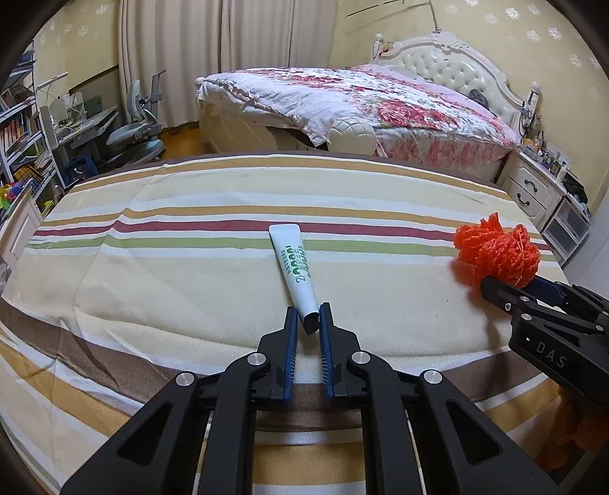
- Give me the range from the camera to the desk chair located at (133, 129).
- roughly 126.3 centimeters
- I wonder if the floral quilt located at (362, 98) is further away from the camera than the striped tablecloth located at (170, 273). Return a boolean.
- true
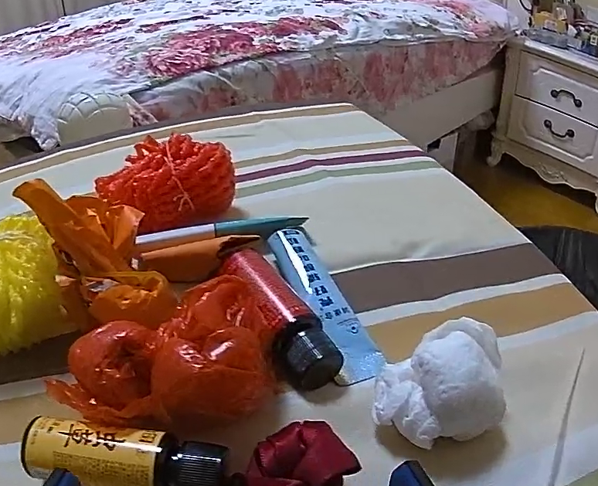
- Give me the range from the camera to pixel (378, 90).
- roughly 104.5 centimeters
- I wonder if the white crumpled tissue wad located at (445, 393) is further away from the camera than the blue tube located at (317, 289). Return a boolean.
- false
